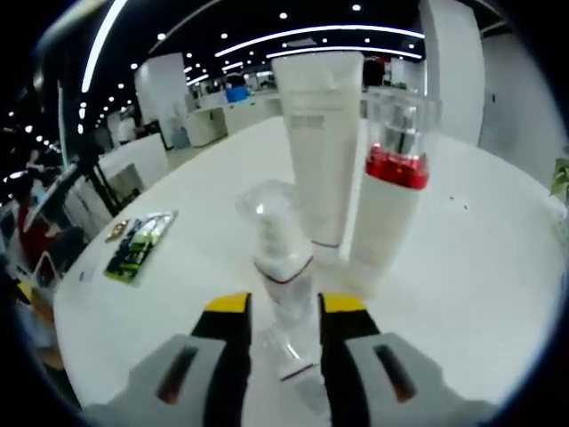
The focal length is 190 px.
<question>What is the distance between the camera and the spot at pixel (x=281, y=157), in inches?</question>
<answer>Seen from the camera, the spot at pixel (x=281, y=157) lies at a depth of 16.4 inches.</answer>
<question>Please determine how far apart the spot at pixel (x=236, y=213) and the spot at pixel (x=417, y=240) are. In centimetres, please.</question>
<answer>The Euclidean distance from the spot at pixel (x=236, y=213) to the spot at pixel (x=417, y=240) measures 25.3 centimetres.</answer>
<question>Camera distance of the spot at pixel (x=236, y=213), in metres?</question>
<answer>Looking through the camera, the spot at pixel (x=236, y=213) is about 0.272 metres away.</answer>
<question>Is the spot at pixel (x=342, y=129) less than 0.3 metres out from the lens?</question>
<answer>Yes</answer>
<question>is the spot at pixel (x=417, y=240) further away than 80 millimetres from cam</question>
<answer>Yes</answer>
